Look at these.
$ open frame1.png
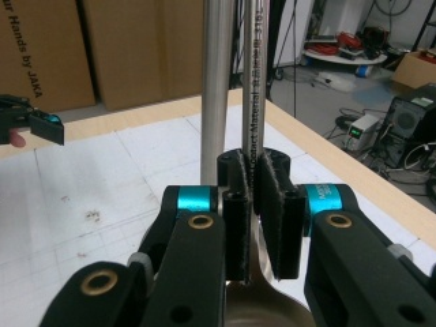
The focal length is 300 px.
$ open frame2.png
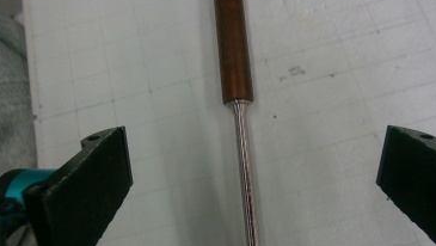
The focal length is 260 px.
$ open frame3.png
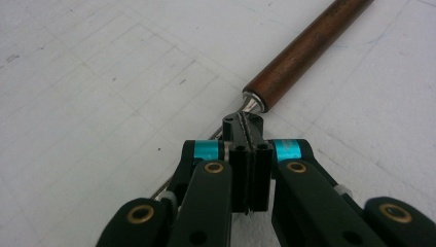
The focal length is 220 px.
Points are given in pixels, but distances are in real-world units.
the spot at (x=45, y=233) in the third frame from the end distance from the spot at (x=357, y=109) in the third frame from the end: 214.3 cm
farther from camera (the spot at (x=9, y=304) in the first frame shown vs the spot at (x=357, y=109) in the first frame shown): the spot at (x=357, y=109) in the first frame shown
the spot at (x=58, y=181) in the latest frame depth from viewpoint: 11.0 cm
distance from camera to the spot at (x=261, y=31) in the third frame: 14.8 cm
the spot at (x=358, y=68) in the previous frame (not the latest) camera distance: 15.1 cm
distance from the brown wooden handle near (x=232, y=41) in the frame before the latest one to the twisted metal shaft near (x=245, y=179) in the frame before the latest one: 7.8 cm
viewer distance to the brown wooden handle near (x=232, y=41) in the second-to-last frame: 14.8 cm
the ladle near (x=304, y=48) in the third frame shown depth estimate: 12.4 cm
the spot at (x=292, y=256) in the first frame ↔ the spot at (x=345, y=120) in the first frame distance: 200.7 cm
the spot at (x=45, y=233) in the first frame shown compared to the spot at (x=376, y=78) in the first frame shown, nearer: the spot at (x=45, y=233) in the first frame shown
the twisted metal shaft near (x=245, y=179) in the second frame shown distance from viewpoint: 13.9 cm
